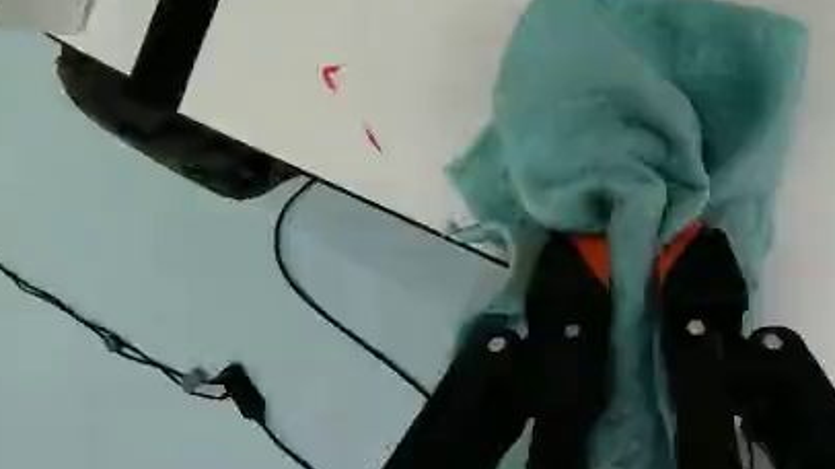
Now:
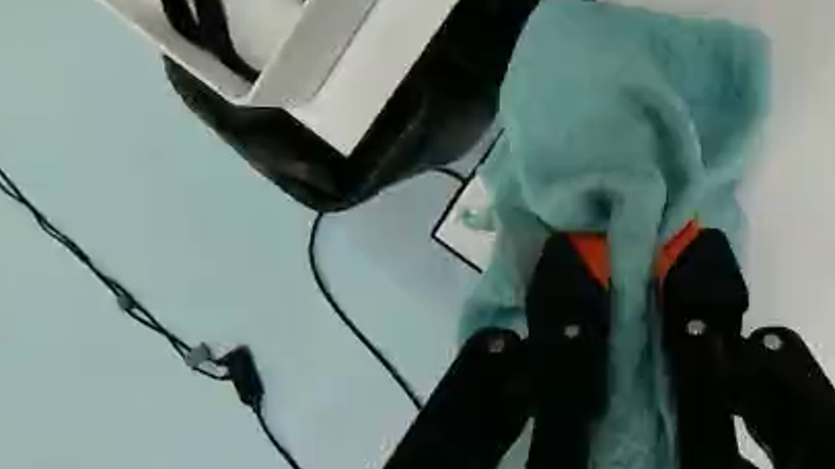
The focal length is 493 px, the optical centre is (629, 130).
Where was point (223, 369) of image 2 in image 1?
[220, 388]
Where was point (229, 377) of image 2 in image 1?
[228, 395]
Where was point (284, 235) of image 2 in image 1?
[250, 246]
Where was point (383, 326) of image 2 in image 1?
[365, 317]
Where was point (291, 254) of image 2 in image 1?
[258, 261]
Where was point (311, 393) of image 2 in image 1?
[310, 396]
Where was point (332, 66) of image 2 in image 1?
out of view
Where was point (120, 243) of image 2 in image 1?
[94, 286]
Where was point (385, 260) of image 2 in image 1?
[353, 252]
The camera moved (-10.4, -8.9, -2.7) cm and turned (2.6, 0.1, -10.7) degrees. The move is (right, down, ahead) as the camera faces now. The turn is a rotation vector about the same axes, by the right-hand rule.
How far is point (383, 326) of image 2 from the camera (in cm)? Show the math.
In image 1: (365, 317)
Lens distortion: small
Corrected for the turn = (365, 317) rotated by (-2.6, -0.1, 10.7) degrees = (327, 289)
Shift in x = 327 - 383 = -56 px
Pixels from centre = 327 - 629 = -302 px
Depth = (focal length * move right - pixels from centre * move ahead) / shift = (493 * (-10.4) - (-302) * (-2.7)) / (-56) = (-5127.2 - 815.4) / (-56) = -5942.6 / (-56) = 106.1 cm
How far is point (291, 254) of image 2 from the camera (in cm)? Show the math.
In image 1: (258, 261)
Lens distortion: small
Corrected for the turn = (258, 261) rotated by (-2.6, -0.1, 10.7) degrees = (233, 213)
Shift in x = 233 - 291 = -58 px
Pixels from centre = 233 - 629 = -396 px
Depth = (focal length * move right - pixels from centre * move ahead) / shift = (493 * (-10.4) - (-396) * (-2.7)) / (-58) = (-5127.2 - 1069.2) / (-58) = -6196.4 / (-58) = 106.8 cm
